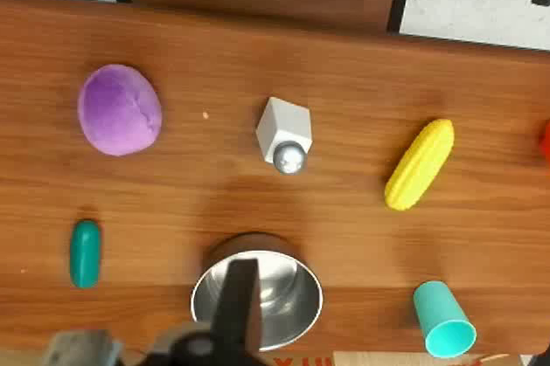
Query: How long is the cup at (444, 322) physically? Reply in plain English.
Result: My estimate is 3.1 inches.
Query: Confirm or deny: the cup at (444, 322) is wider than 1 inch. (yes/no)
Result: yes
Query: what is distance of the cup at (444, 322) to the camera
Reply in plain English.
Result: I'd say 24.4 inches.
